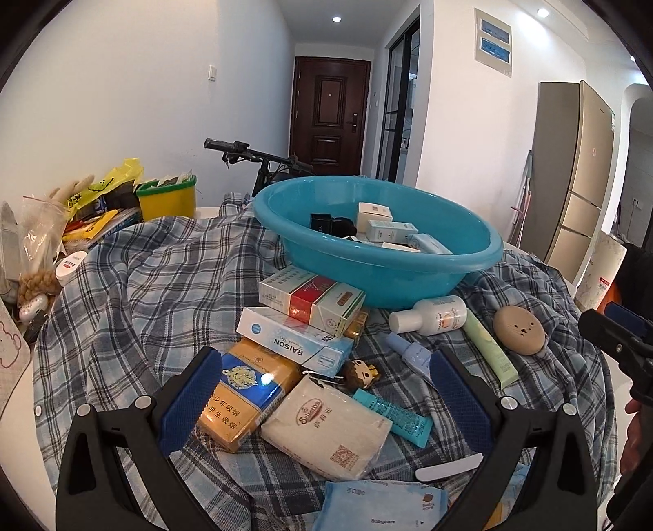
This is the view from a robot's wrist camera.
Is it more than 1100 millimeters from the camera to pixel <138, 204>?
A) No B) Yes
A)

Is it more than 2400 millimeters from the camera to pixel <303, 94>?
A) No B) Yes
B)

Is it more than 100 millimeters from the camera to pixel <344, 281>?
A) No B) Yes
B)

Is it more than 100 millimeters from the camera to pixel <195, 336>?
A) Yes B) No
A)

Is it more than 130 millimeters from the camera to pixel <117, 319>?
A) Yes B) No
A)

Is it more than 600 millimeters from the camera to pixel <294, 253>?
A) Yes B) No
B)

